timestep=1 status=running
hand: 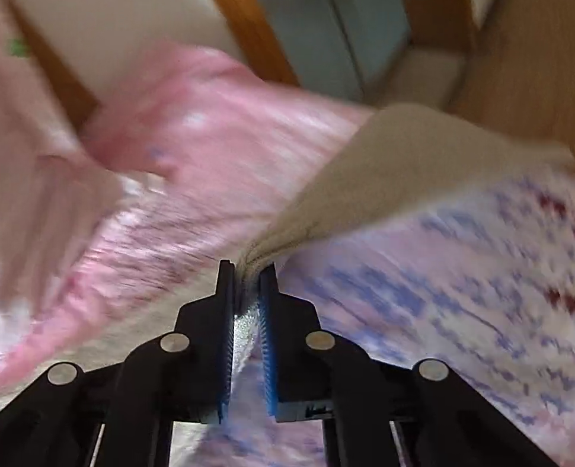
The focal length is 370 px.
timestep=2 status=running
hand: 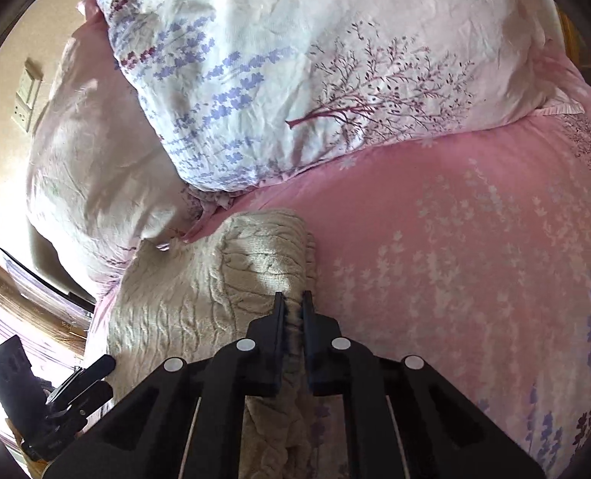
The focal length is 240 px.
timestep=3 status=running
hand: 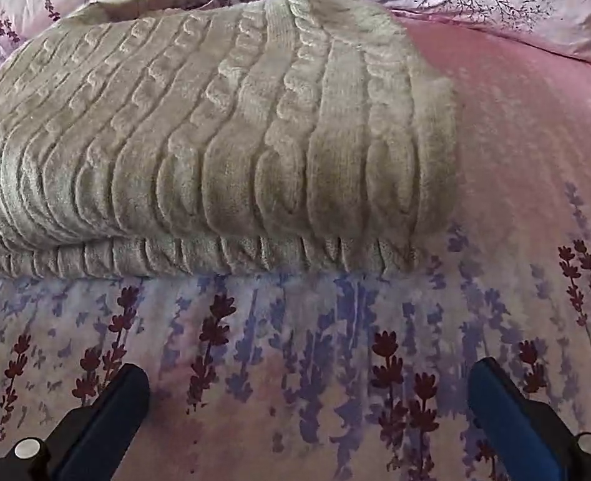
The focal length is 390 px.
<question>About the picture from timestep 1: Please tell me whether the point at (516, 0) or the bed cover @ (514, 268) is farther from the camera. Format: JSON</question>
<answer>{"estimate": "point at (516, 0)"}</answer>
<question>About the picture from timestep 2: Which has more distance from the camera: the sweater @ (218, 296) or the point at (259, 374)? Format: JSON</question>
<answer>{"estimate": "sweater @ (218, 296)"}</answer>
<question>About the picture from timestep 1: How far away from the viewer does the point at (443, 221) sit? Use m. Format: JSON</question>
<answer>{"estimate_m": 0.184}</answer>
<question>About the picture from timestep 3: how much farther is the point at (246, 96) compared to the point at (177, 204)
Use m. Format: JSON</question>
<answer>{"estimate_m": 0.026}</answer>
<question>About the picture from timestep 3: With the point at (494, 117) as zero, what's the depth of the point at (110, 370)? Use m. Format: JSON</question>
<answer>{"estimate_m": -0.078}</answer>
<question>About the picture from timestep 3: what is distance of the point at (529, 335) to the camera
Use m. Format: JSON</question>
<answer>{"estimate_m": 0.114}</answer>
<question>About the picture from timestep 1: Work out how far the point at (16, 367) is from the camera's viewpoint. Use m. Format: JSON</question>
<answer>{"estimate_m": 0.235}</answer>
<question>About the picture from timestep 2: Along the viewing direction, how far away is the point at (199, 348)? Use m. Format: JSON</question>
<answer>{"estimate_m": 0.120}</answer>
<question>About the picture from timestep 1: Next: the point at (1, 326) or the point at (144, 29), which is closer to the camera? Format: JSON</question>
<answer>{"estimate": "point at (1, 326)"}</answer>
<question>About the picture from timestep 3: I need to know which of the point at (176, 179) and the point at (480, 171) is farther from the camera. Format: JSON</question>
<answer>{"estimate": "point at (480, 171)"}</answer>
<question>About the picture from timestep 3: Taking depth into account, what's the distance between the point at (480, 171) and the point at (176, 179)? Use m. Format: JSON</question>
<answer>{"estimate_m": 0.137}</answer>
